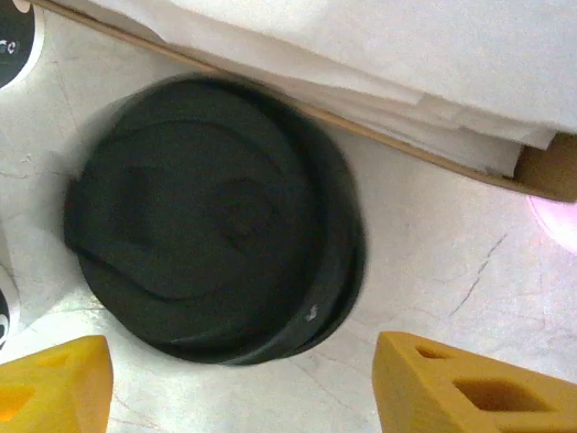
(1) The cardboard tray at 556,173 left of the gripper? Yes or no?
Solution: no
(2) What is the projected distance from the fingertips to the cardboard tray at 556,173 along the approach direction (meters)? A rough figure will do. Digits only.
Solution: 0.06
